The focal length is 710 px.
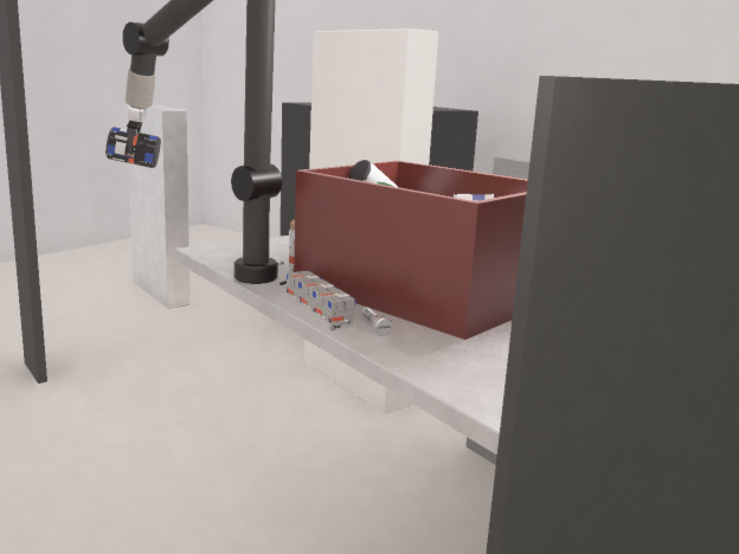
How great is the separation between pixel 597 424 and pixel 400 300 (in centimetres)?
40.4

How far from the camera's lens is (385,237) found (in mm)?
1214

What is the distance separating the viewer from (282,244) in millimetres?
1683

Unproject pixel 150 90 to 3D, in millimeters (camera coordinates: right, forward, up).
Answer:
(-476, 1534, 406)

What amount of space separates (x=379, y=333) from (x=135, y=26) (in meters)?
0.841

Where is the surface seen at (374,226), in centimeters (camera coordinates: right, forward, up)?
(0.9, 122.5, 8.6)

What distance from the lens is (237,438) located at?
2.402 m

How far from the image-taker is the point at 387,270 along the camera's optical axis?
1.223 m

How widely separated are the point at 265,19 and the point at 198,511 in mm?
1378

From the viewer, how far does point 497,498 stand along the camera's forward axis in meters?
0.854

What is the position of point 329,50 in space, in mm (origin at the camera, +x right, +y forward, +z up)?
(-145, 2602, 830)

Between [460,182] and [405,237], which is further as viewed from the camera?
[460,182]

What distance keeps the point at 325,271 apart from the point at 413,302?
0.209 m

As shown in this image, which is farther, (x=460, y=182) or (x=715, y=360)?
(x=460, y=182)

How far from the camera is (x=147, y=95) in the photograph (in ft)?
5.030

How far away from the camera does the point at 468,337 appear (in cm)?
114.8

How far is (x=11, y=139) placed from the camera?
2.529 meters

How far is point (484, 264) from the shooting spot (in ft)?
3.726

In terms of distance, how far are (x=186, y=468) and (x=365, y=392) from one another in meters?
0.762

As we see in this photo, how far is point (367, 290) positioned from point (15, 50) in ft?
5.944
